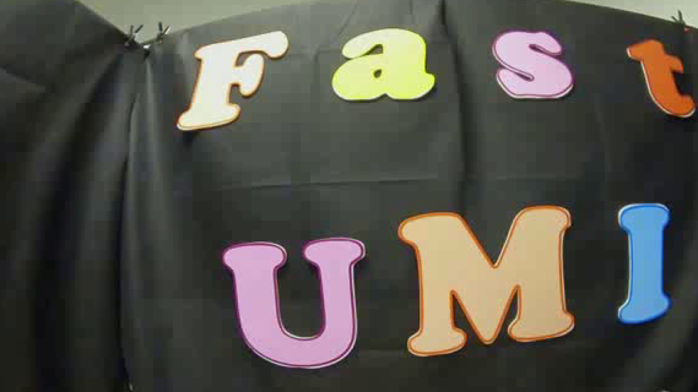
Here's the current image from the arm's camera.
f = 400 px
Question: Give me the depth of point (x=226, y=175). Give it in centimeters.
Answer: 85.2 centimeters.

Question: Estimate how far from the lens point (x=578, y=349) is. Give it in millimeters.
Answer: 633 millimeters.

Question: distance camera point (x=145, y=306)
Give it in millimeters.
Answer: 795 millimeters.

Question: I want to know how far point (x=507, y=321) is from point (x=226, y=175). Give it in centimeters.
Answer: 69.0 centimeters.

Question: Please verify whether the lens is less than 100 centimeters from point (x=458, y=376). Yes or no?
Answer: Yes.

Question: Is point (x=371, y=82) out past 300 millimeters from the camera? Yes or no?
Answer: Yes.

